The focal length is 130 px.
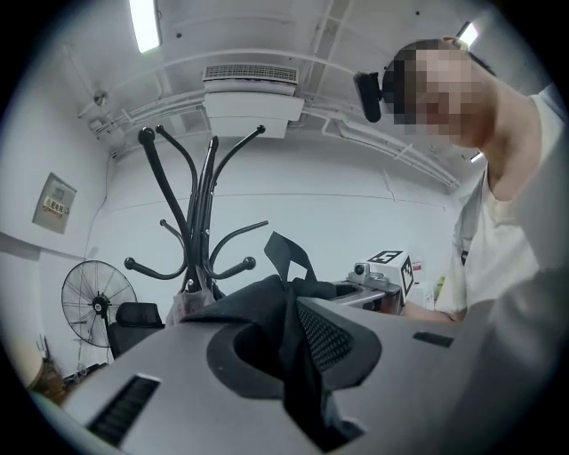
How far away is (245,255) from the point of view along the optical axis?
1.18 m

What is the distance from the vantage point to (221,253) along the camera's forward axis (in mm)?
1151

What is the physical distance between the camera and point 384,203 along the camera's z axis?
1.68 metres

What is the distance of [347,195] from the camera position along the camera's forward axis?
61.48 inches

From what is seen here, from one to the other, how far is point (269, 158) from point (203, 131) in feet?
3.29

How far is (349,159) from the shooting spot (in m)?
1.75

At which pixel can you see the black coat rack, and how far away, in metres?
(202, 205), 0.261 metres

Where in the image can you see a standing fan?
[93,302]

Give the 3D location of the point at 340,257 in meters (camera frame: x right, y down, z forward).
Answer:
(0.565, 0.301, 1.329)

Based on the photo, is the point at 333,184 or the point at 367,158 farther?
the point at 367,158

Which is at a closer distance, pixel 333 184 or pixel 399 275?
pixel 399 275

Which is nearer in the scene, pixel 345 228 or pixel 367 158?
pixel 345 228

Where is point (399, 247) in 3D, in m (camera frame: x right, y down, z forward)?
(1.593, 0.267, 1.544)

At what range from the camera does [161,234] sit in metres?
1.08

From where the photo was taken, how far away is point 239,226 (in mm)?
1247

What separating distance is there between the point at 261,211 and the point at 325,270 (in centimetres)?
86.4

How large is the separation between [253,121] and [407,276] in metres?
1.73

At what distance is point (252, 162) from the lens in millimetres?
1453

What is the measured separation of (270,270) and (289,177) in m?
1.03
